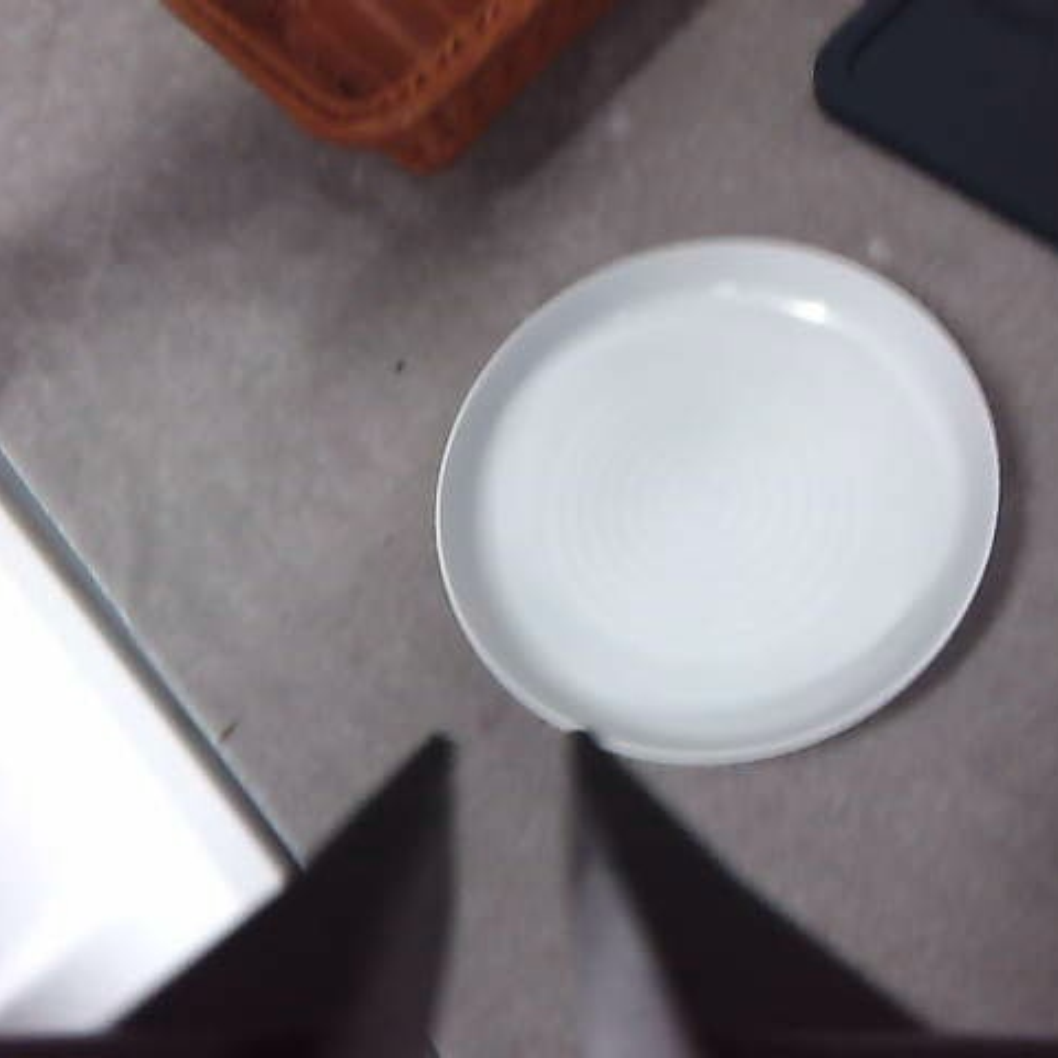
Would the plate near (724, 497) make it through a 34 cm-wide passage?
yep
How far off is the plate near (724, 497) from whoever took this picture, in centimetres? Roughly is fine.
I'd estimate 35 cm.
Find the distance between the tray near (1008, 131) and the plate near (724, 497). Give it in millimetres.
Straight line: 169 mm.
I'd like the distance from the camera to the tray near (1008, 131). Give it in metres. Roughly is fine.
Its depth is about 0.36 m.
